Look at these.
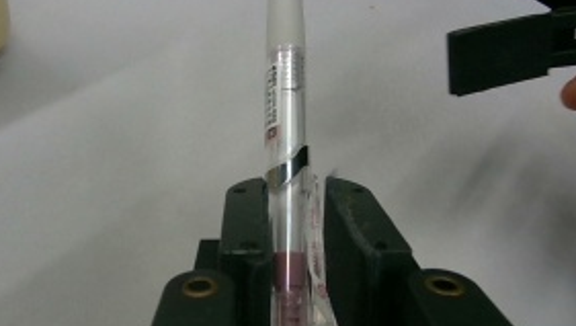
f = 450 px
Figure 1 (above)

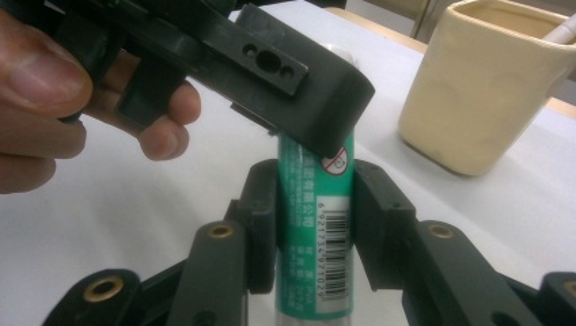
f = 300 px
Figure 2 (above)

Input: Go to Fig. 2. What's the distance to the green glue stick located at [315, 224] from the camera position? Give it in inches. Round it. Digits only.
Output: 3
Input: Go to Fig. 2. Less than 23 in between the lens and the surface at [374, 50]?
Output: Yes.
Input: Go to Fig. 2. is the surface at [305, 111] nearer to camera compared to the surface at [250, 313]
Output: Yes.
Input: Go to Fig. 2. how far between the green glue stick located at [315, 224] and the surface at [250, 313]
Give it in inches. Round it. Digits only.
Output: 4
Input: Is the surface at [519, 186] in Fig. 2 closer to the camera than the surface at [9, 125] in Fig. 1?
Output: No.
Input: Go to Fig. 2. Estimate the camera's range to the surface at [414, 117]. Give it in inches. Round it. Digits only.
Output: 10
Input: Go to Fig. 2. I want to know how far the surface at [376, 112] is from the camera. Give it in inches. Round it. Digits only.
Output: 12
